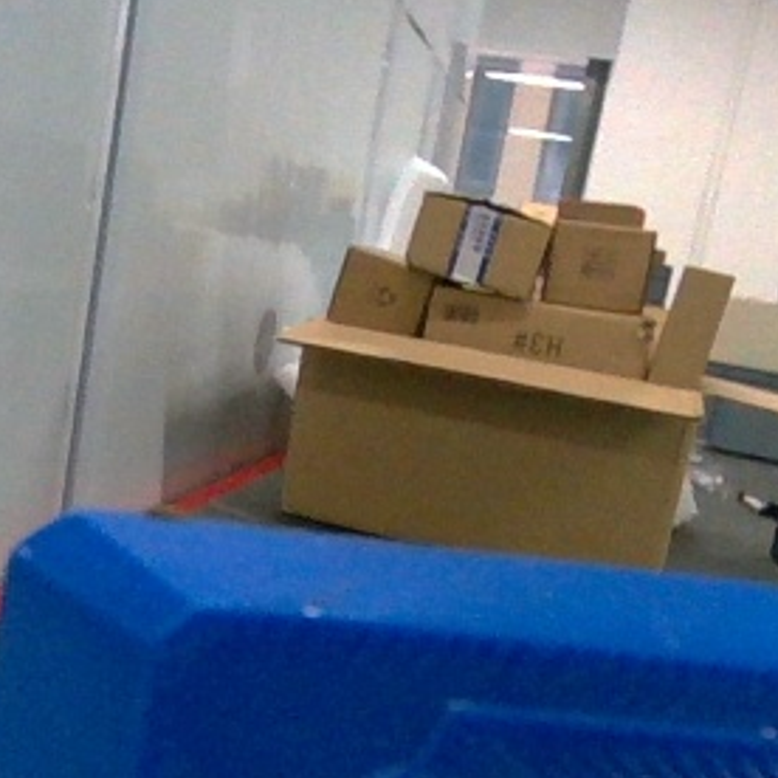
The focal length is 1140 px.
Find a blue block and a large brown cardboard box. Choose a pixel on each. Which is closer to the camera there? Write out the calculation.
Blue block: at (198, 689), depth ≈ 6.9 cm
Large brown cardboard box: at (536, 331), depth ≈ 139.5 cm
Depths: 6.9 < 139.5
Closer: blue block
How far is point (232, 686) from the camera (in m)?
0.069
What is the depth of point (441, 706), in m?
0.072
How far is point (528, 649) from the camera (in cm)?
7.3
